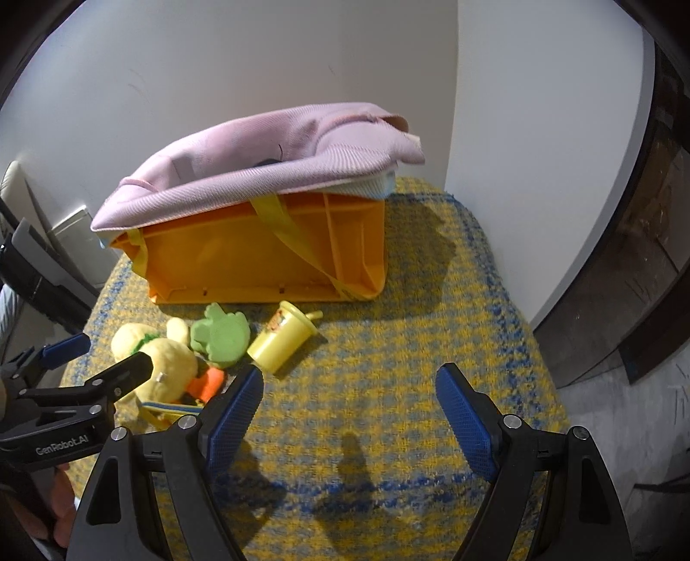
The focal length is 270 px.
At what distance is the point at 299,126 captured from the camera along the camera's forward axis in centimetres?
25.1

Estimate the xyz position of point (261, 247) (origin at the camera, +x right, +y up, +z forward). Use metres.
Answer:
(-0.072, 0.039, 0.208)

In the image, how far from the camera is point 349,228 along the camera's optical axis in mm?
189

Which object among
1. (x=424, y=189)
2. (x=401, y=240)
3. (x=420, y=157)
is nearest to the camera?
(x=420, y=157)

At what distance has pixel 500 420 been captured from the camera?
0.07 metres

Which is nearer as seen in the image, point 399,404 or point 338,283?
point 399,404

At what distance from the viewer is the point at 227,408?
77 mm

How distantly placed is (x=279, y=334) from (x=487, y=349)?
180mm

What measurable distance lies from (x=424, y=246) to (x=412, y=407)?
0.18 meters

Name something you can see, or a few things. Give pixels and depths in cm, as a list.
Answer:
- cup [283,341]: 20.5 cm
- yellow-and-blue cloth [410,328]: 23.2 cm

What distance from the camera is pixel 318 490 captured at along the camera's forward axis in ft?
0.50

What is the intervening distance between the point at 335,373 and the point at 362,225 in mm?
119

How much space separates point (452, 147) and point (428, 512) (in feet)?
1.68

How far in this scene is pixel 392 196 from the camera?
363mm

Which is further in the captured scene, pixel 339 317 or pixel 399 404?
pixel 339 317

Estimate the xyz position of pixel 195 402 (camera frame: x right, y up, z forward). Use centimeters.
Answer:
(-13.3, -9.2, 18.8)

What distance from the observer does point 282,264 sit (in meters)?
0.23

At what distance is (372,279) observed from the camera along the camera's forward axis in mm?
242
